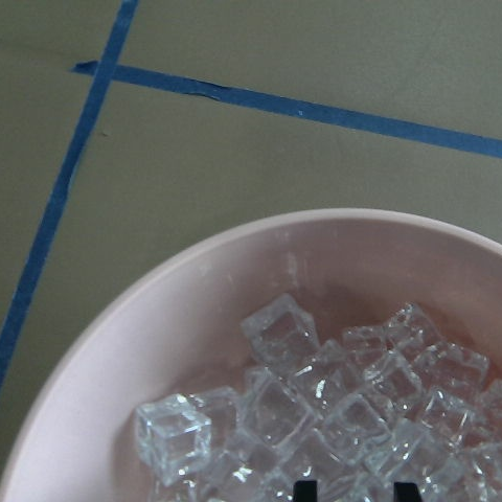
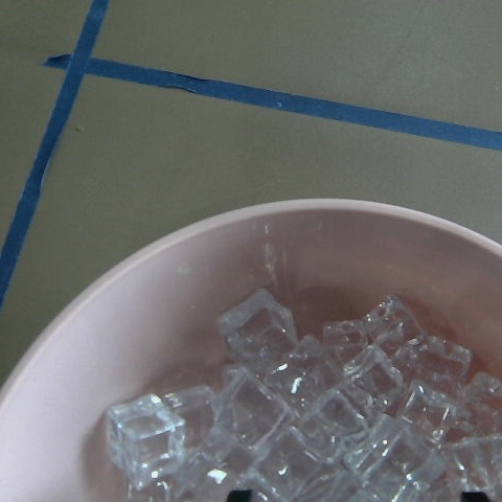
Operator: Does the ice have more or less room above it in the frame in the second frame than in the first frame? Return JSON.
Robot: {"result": "more"}
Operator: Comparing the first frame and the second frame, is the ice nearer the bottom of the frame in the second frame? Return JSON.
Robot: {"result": "yes"}
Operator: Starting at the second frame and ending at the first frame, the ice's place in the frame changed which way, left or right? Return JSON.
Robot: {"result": "right"}
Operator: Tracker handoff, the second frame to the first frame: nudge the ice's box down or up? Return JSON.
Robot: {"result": "up"}
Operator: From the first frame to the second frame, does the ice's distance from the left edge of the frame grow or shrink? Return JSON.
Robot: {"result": "shrink"}
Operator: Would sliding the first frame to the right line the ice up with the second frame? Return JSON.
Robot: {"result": "no"}
